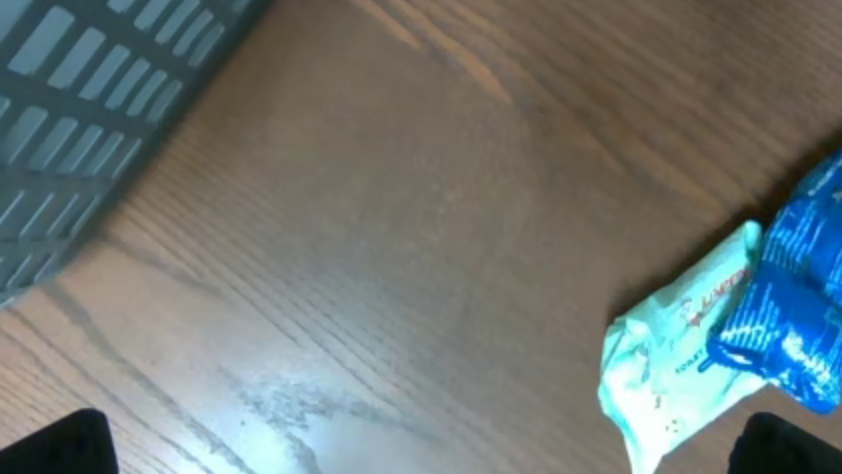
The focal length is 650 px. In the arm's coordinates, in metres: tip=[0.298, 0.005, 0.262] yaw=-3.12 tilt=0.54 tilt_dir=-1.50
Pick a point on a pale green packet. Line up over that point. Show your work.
Pale green packet: at (665, 391)
Going straight down, the gripper lands at: (429, 321)
Gap right in the image ≈ 0.118 m
Gap up in the image ≈ -0.031 m
Image right, in the arm's axes = (cos(yaw), sin(yaw)) = (cos(-3.12), sin(-3.12)) = (-1.000, -0.022)
Image up, in the arm's axes = (-sin(yaw), cos(yaw)) = (0.022, -1.000)
Move = gap right × image right + gap up × image up = 0.118 × (-1.000, -0.022) + (-0.031) × (0.022, -1.000) = (-0.119, 0.028) m
Target = tip + move = (0.298, 0.005) + (-0.119, 0.028) = (0.179, 0.033) m
Length of the move = √((-0.119)² + 0.028²) = 0.122 m
Lined up to begin with (within 0.02 m)? 0.122 ≥ 0.02, so no
